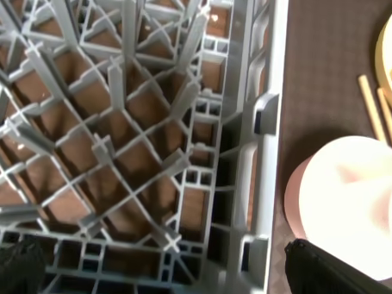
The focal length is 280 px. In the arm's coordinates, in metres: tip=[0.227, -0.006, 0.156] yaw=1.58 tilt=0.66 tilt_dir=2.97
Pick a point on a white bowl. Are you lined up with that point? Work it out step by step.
White bowl: pixel (354, 202)
Where the gripper would land if lowered vertically: (135, 226)
Error right in the image ≈ 0.167 m
Error up in the image ≈ 0.021 m
Image right, in the arm's axes = (cos(yaw), sin(yaw)) = (cos(1.58), sin(1.58)) = (-0.009, 1.000)
Image up, in the arm's axes = (-sin(yaw), cos(yaw)) = (-1.000, -0.009)
Move = error right × image right + error up × image up = 0.167 × (-0.009, 1.000) + 0.021 × (-1.000, -0.009) = (-0.023, 0.167) m
Goal = tip + move = (0.227, -0.006) + (-0.023, 0.167) = (0.204, 0.161) m
Length of the move = √((-0.023)² + 0.167²) = 0.169 m
Lined up (within 0.02 m)? 0.169 ≥ 0.02, so no
